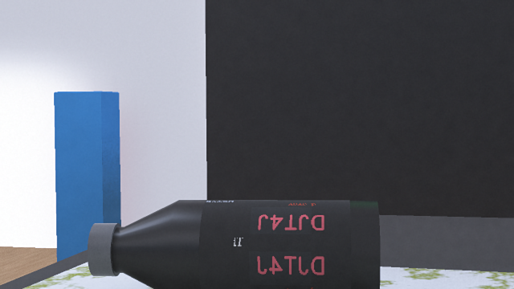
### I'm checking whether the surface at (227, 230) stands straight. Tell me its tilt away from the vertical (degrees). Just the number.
32

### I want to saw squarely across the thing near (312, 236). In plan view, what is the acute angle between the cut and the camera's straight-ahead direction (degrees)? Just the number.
5

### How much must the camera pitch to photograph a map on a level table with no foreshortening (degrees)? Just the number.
87

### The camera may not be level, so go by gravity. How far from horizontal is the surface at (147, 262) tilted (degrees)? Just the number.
83

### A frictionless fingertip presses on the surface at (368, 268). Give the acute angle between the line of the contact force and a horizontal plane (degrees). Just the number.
7

